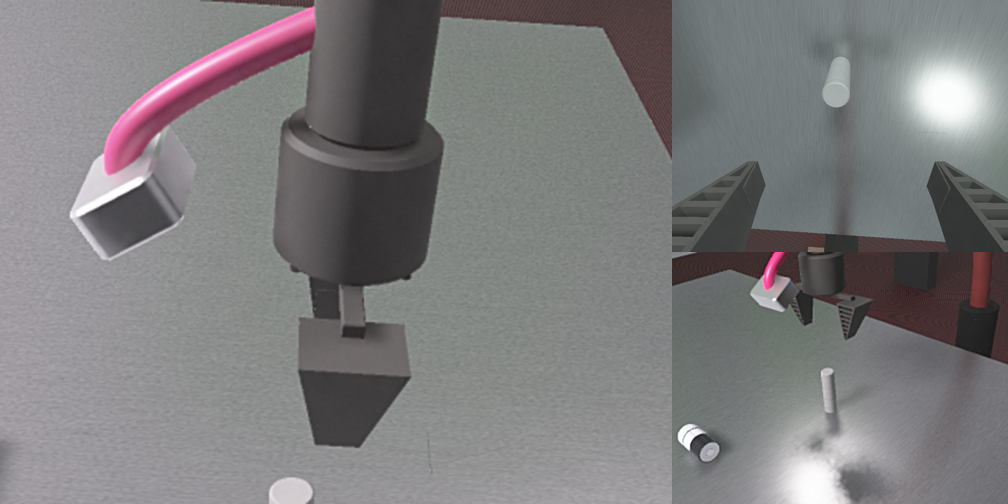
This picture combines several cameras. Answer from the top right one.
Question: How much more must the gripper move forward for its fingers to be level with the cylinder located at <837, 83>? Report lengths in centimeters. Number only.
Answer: 6.2

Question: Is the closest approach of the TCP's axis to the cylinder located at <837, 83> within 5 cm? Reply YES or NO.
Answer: YES

